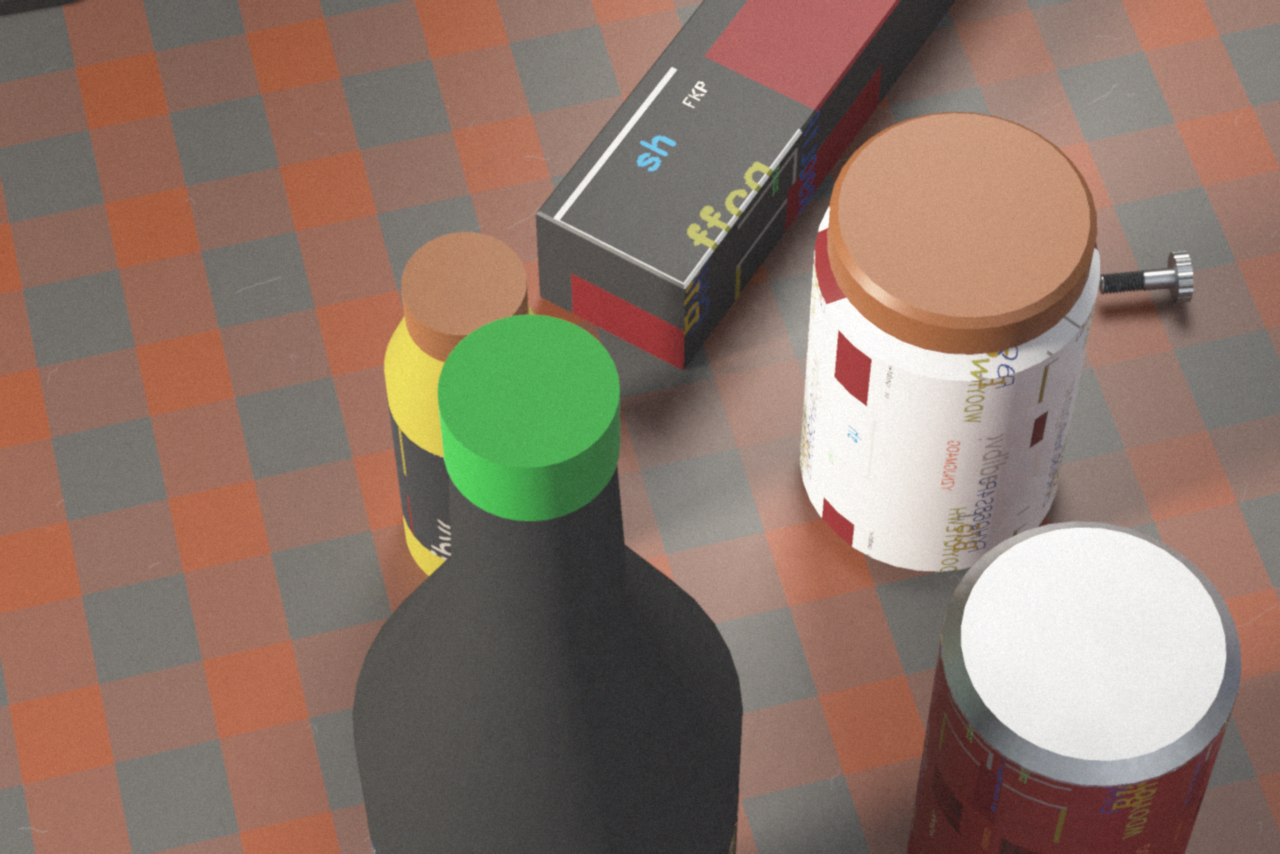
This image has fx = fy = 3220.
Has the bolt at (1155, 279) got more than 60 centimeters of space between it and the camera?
yes

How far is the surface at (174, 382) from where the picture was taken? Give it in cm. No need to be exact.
about 89 centimeters

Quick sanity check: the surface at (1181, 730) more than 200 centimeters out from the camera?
no

